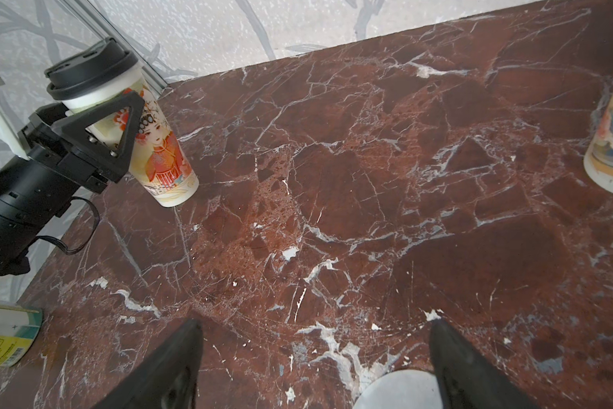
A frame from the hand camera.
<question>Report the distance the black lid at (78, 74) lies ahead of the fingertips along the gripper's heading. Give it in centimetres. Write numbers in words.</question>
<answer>twenty centimetres</answer>
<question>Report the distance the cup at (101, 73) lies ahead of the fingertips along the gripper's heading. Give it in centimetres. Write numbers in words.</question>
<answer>twenty-one centimetres</answer>
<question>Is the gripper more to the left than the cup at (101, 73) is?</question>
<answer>no</answer>
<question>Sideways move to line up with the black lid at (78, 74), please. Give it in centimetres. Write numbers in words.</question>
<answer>left by twenty-three centimetres</answer>
